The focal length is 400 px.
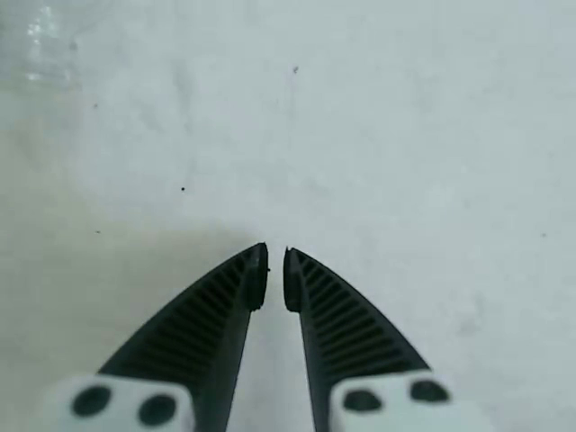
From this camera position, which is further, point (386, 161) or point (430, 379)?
point (386, 161)

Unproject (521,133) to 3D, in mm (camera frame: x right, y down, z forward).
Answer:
(87, -32, 157)

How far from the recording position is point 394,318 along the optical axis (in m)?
0.155

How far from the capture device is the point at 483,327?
0.160 m

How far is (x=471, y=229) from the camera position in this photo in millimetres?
156

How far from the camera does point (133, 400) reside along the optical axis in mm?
73

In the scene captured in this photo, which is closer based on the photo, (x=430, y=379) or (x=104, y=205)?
(x=430, y=379)

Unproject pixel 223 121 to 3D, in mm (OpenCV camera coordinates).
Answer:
(-26, -33, 144)

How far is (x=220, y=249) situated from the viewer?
147 millimetres

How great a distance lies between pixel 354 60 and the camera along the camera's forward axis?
14.8 centimetres

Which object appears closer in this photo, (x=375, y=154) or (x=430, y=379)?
(x=430, y=379)

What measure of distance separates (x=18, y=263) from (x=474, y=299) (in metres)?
0.166

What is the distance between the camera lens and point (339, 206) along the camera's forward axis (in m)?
0.150

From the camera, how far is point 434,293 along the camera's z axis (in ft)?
0.512

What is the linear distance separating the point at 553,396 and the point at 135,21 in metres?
0.215

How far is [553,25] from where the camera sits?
0.160 m

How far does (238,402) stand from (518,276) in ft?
0.388

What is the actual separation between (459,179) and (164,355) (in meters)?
0.121

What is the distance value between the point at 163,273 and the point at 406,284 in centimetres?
9.0

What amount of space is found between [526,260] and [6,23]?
0.206 meters

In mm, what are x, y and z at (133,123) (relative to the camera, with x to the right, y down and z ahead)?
(-56, -32, 141)
